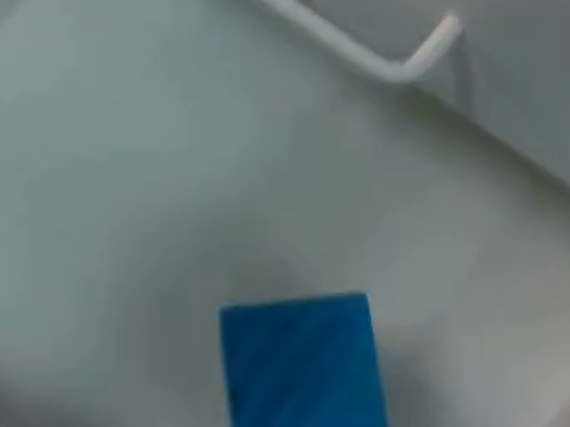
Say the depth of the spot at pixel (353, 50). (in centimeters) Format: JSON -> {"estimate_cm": 29.7}
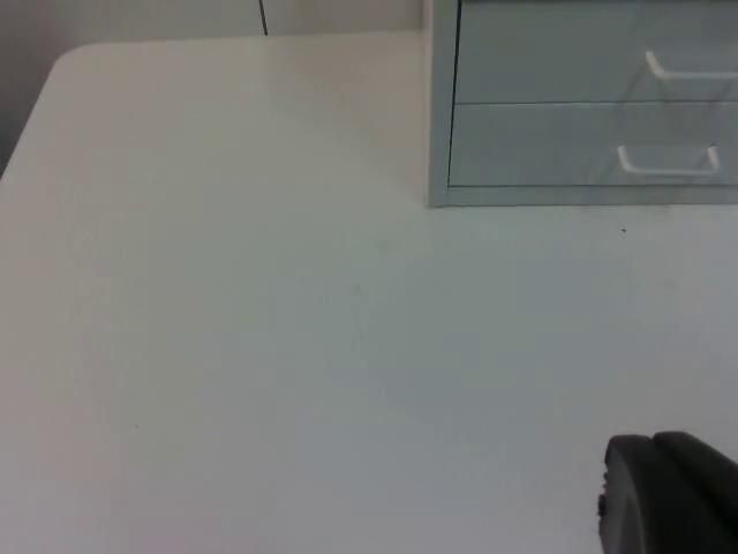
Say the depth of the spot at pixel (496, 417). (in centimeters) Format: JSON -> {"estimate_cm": 44.7}
